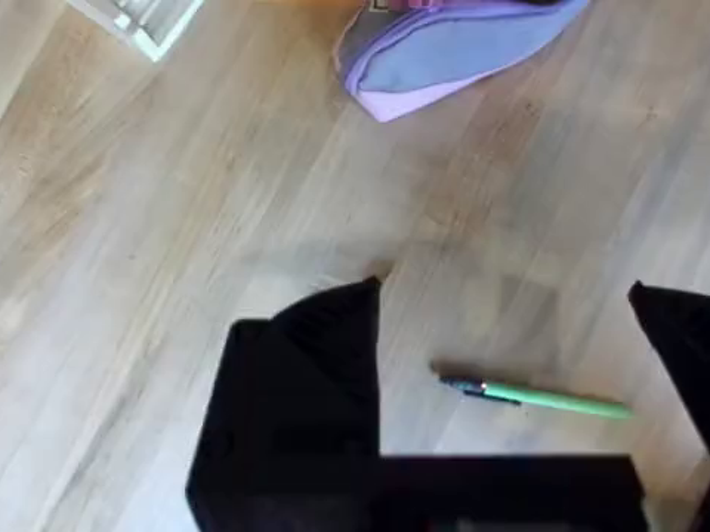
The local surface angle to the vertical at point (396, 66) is 18 deg.
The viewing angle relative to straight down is 4 deg.
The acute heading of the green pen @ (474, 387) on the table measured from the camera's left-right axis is 10 deg.
